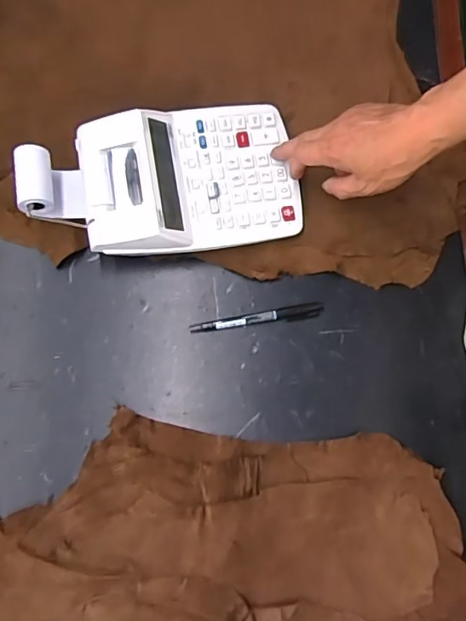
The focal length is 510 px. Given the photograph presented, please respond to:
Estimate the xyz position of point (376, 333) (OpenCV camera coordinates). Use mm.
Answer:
(154, 25, 542)

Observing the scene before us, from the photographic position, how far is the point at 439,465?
502 mm

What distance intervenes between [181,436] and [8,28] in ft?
1.73

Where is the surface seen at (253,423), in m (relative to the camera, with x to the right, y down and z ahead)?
(0.021, 0.116, 0.525)

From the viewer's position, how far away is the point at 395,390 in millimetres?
531

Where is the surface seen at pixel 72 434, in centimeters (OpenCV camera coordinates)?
(-16.2, 12.6, 52.7)

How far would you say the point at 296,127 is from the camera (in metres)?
0.60

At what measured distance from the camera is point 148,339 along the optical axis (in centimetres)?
54.5

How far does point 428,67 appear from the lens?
621 mm

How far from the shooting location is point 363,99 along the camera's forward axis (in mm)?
616

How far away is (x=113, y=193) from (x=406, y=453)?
398 millimetres

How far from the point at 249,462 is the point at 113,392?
157mm

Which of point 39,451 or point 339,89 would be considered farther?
point 339,89

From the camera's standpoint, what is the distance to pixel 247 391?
53.4 centimetres

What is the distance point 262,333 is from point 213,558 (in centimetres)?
22.3

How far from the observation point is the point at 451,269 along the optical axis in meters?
0.64

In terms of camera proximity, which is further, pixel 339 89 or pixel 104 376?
pixel 339 89

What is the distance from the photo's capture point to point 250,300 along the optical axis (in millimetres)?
557

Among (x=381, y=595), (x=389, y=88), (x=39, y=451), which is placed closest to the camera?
(x=381, y=595)

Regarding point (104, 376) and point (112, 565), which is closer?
point (112, 565)

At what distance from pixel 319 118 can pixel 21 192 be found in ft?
1.13

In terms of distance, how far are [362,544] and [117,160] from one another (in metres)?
0.46

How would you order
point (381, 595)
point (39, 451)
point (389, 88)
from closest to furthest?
point (381, 595)
point (39, 451)
point (389, 88)
